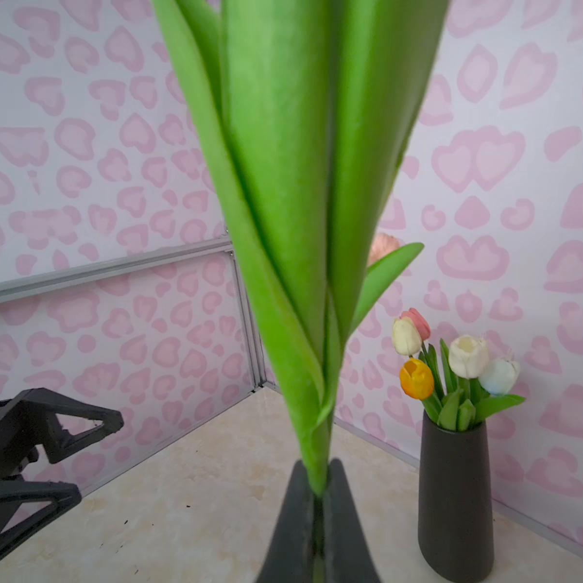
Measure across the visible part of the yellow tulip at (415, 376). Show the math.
True size ≈ 4.1 cm
Edge pixels: (412, 358), (420, 399)
Size in the image = √((420 − 412)² + (399 − 358)²) = 42 px
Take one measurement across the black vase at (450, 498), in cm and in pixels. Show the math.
True size ≈ 8.8 cm
Edge pixels: (419, 498), (490, 498)
Size in the image = 490 − 419 = 71 px
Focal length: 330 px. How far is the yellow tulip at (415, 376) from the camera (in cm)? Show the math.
Depth = focal length × true size ÷ size in the image = 330 × 4.1 ÷ 42 = 32.2 cm
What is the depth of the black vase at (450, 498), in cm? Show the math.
Depth = focal length × true size ÷ size in the image = 330 × 8.8 ÷ 71 = 40.9 cm
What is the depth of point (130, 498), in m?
0.61
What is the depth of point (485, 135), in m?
0.43
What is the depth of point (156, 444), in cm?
81.2
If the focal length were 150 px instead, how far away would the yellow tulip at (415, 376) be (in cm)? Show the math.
Depth = focal length × true size ÷ size in the image = 150 × 4.1 ÷ 42 = 14.6 cm
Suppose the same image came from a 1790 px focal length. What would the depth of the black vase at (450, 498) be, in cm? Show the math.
Depth = focal length × true size ÷ size in the image = 1790 × 8.8 ÷ 71 = 221.9 cm
